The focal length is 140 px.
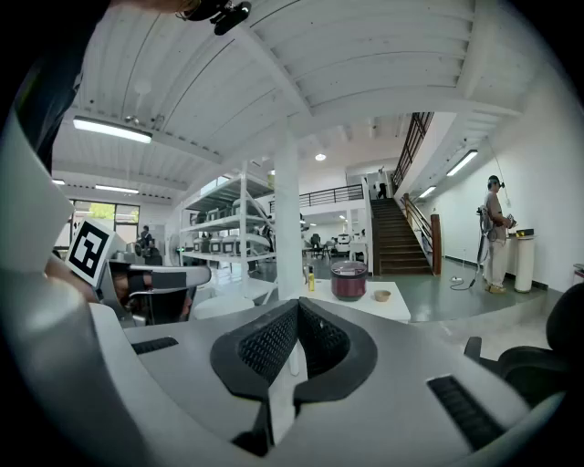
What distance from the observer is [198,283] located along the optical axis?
0.128 metres

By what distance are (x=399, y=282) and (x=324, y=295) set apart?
220.4 centimetres

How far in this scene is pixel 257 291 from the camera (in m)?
1.489

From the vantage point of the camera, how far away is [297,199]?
67.75 inches

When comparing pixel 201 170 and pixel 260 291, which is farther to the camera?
pixel 201 170

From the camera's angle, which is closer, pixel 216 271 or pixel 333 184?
pixel 216 271

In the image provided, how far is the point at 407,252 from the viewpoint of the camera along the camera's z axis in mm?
3010

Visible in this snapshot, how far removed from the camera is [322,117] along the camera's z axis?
4.607 feet

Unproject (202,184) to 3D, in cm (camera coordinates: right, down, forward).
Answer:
(-238.9, -118.1, 288.5)

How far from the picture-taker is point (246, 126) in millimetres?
1698

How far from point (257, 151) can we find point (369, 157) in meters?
6.985

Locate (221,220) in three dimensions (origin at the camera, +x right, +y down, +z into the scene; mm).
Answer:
(-863, -137, 1405)

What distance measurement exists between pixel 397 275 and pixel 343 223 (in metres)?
5.216

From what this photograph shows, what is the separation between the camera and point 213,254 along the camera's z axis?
1.671 meters

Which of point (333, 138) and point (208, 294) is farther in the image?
point (333, 138)

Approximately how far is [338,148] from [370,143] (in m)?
1.896

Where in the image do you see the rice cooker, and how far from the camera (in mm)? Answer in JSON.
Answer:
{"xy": [349, 281], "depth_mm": 780}

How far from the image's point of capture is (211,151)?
2132 millimetres
